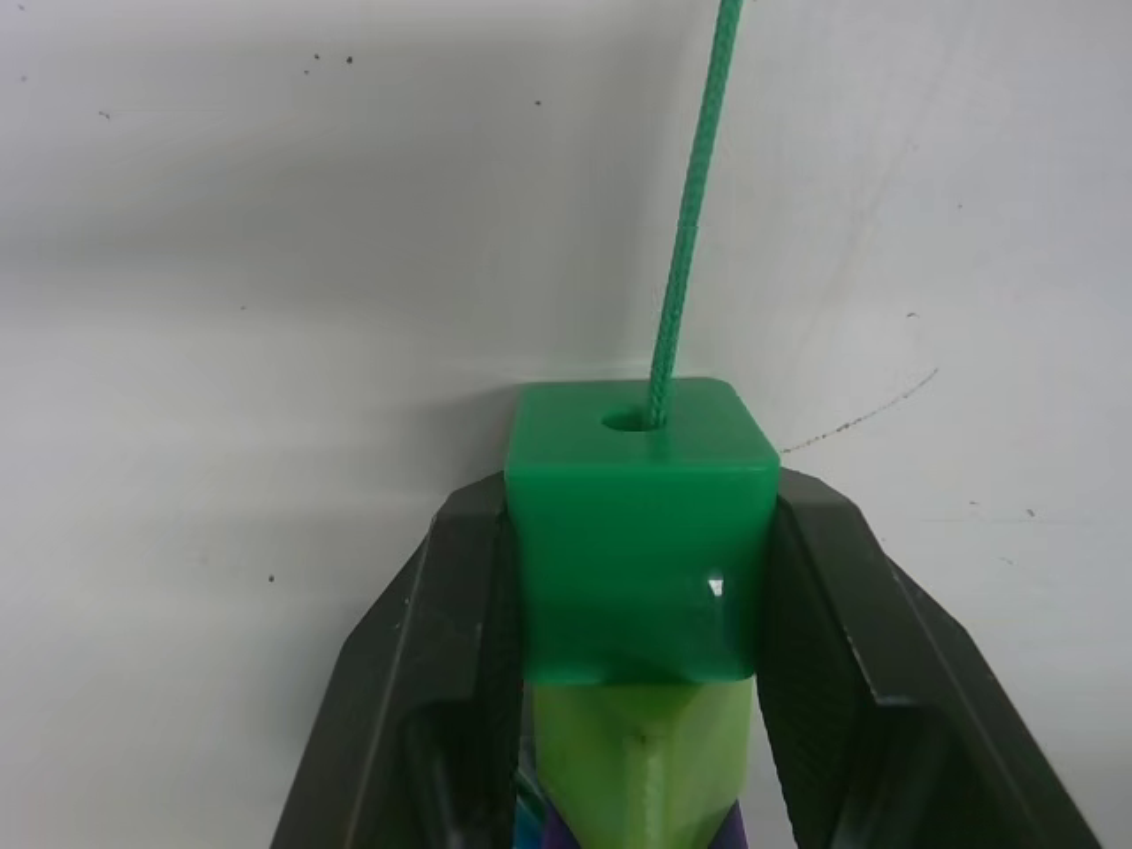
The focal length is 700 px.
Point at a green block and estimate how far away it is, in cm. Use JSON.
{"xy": [639, 522], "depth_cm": 7.4}
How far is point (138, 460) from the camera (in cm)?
10.8
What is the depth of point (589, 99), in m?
0.088
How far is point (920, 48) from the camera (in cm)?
8.6
